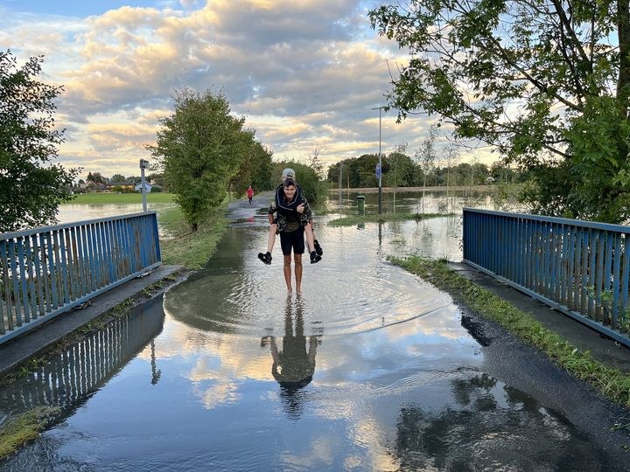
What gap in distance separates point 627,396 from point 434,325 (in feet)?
7.31

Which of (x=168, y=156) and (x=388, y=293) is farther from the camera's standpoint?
(x=168, y=156)

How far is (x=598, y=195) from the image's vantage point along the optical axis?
604 centimetres

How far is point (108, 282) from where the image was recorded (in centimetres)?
688

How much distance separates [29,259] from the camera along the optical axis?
5.04 metres

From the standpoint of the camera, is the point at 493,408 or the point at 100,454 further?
the point at 493,408

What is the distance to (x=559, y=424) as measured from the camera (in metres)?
3.10

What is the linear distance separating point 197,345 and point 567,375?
3.46 metres

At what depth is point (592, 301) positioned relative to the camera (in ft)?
15.5

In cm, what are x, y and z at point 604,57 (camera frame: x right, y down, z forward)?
(387, -239, 619)

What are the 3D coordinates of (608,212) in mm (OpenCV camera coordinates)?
(3725, -294, 5875)

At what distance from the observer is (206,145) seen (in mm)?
19359

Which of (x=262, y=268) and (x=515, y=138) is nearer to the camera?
(x=515, y=138)

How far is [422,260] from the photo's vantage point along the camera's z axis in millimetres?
9570

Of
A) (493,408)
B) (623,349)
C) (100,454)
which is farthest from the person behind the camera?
(623,349)

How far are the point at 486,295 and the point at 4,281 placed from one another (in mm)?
5763

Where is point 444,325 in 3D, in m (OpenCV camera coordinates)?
(1.52, 1.05, 5.41)

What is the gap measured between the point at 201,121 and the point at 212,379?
1711 cm

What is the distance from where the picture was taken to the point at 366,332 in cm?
512

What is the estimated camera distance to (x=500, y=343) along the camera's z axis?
4.73 meters

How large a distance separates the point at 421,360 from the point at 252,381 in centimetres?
157

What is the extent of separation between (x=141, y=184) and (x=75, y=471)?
9922 mm

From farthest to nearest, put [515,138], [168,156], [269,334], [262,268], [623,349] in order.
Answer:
[168,156]
[262,268]
[515,138]
[269,334]
[623,349]
